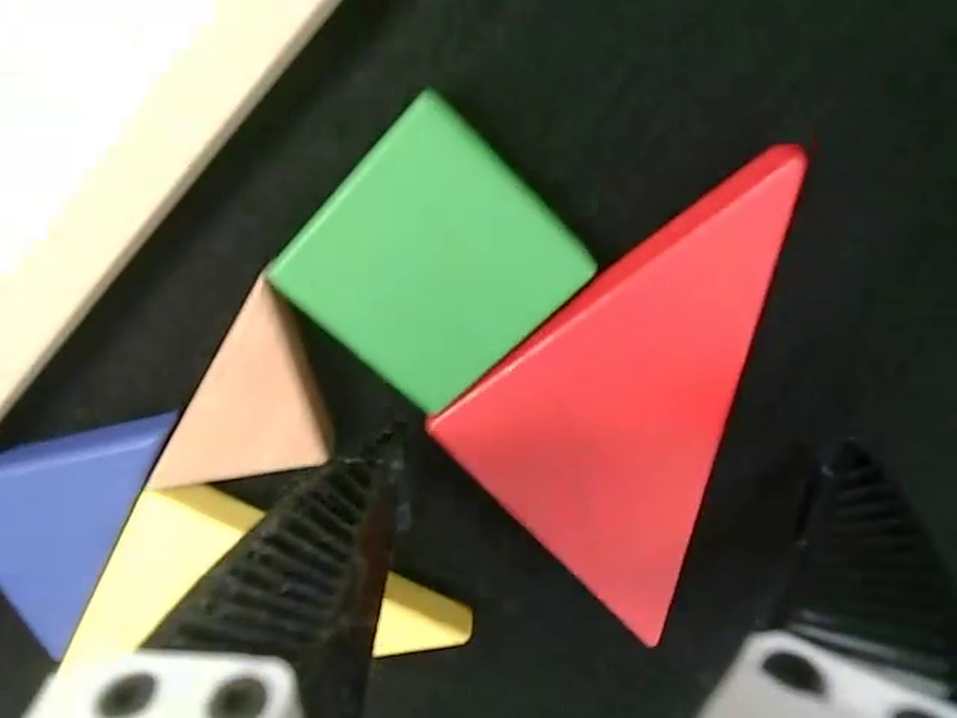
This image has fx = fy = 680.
The image puts the red triangle near (634, 374) at a depth of 5 inches.
From the viewpoint of this photo, the tan triangle near (245, 395) is 5 inches away.
The camera is separated from the green square by 4 inches.
